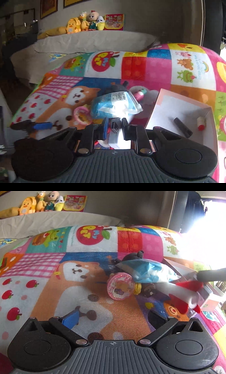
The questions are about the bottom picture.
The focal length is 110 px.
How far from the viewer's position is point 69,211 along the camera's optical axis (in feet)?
2.978

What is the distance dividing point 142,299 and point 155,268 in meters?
0.075

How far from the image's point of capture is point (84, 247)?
38.2cm

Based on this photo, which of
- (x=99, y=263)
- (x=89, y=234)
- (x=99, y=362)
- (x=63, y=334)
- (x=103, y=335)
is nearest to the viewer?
(x=99, y=362)

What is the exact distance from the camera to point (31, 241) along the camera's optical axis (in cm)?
35.5

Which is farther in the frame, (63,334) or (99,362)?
(63,334)

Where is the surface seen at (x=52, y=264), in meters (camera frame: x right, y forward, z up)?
(-0.178, 0.278, 0.055)

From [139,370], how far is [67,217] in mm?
1094

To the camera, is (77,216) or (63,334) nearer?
(63,334)

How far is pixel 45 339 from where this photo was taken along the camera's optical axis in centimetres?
5.4

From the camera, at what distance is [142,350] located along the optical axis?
0.052m

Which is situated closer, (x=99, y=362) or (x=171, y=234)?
(x=99, y=362)

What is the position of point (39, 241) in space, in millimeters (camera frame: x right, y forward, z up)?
(-316, 360, 179)

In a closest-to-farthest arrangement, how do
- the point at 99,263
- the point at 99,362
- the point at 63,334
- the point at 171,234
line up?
the point at 99,362 → the point at 63,334 → the point at 99,263 → the point at 171,234

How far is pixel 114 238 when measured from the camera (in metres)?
0.388

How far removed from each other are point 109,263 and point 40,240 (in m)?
0.320

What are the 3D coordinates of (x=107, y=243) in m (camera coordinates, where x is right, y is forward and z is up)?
(-0.021, 0.388, 0.148)

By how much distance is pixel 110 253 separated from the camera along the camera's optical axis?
0.393 meters

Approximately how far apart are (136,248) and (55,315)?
36.0 centimetres

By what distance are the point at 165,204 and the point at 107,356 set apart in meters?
0.938

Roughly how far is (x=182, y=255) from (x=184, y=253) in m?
0.024

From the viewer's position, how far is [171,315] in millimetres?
204

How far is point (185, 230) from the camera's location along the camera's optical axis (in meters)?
1.188
